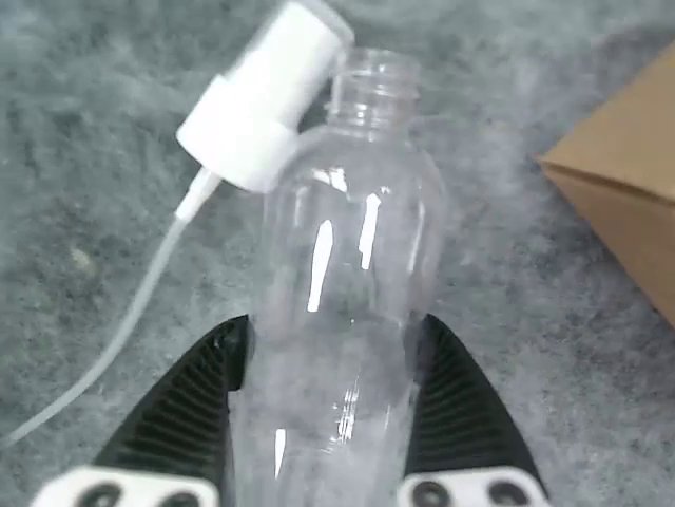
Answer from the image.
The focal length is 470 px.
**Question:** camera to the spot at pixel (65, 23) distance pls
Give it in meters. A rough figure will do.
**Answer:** 0.12m.

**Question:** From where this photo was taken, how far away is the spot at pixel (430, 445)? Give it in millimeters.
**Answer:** I'd estimate 89mm.

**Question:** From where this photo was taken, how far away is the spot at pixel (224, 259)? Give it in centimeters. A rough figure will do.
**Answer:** I'd say 13cm.

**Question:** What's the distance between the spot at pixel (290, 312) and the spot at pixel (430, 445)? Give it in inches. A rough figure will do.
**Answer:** 2in or so.

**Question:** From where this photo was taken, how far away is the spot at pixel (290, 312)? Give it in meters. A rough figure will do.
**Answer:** I'd say 0.13m.

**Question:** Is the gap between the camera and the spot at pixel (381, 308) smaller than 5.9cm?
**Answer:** no

